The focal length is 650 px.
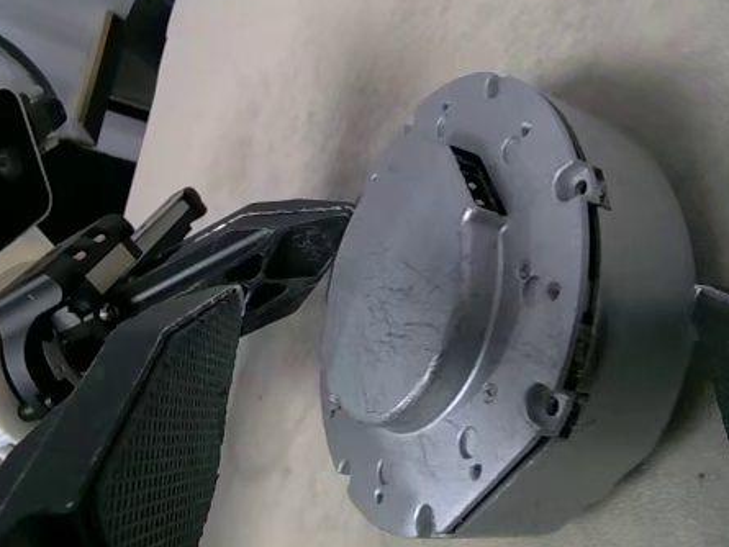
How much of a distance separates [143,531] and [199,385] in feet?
0.07

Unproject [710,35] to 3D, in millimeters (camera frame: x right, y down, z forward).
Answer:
(63, -43, 112)

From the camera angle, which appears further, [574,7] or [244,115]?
[244,115]

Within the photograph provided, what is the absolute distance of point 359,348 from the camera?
126 millimetres

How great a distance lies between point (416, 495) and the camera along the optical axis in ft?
0.35

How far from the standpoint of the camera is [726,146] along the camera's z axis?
0.11m

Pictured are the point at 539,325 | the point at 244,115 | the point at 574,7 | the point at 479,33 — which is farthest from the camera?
the point at 244,115

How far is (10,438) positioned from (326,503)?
0.09 m

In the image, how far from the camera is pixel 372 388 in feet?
0.39

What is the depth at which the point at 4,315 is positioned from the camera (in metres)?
0.18

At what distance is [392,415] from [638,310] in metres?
0.04

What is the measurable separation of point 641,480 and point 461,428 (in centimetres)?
3.3

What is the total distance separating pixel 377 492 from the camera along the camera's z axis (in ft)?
0.38

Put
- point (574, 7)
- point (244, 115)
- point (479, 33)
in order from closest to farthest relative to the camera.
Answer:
point (574, 7), point (479, 33), point (244, 115)

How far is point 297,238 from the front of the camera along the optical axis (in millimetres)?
181

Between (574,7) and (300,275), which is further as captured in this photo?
(300,275)

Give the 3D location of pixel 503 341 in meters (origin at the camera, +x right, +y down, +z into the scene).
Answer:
(0.021, 0.010, 0.097)

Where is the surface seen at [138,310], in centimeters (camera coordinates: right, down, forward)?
(-6.1, 1.0, 17.9)

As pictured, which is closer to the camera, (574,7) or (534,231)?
(534,231)

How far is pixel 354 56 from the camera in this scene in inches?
9.35

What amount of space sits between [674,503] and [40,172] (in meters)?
0.18

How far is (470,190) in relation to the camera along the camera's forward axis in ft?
0.34

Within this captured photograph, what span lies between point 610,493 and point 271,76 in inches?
10.03
